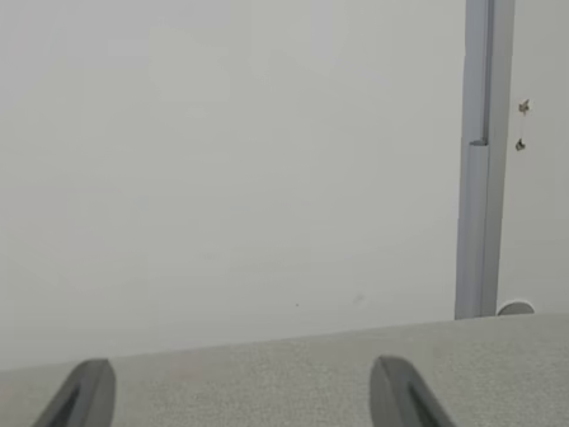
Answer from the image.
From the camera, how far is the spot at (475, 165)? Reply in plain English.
From where the picture was taken, the spot at (475, 165) is about 27.1 inches away.
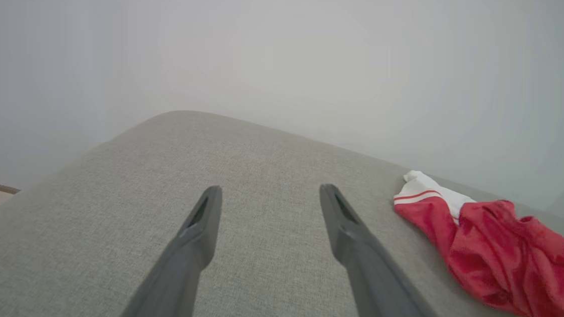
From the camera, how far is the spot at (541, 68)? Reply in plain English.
From where the picture was taken, the spot at (541, 68) is about 20.8 inches away.
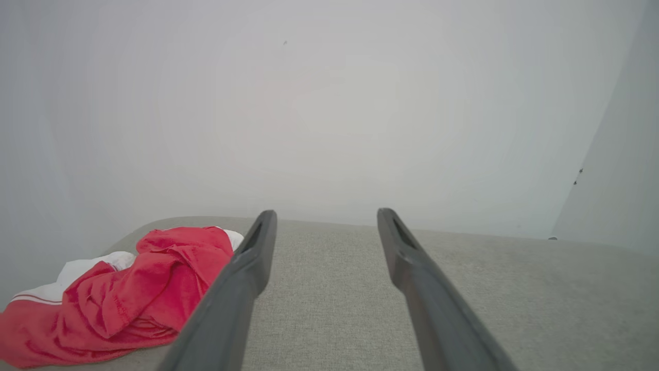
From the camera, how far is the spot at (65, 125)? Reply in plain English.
From where the picture was taken, the spot at (65, 125) is about 21.2 inches away.
